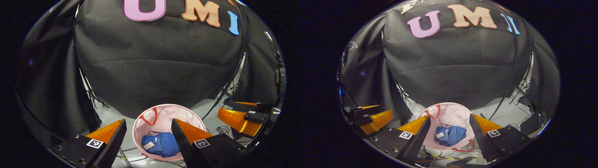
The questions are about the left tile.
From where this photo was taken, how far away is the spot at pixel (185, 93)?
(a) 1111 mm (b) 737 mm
b
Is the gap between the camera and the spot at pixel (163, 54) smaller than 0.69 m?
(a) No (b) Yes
b
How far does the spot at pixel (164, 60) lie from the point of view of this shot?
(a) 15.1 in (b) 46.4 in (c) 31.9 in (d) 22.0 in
d
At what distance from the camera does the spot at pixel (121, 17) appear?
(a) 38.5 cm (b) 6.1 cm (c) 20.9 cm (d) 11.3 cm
a
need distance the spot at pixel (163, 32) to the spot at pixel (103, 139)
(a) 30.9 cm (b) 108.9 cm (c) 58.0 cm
c
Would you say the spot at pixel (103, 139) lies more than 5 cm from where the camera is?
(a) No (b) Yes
b
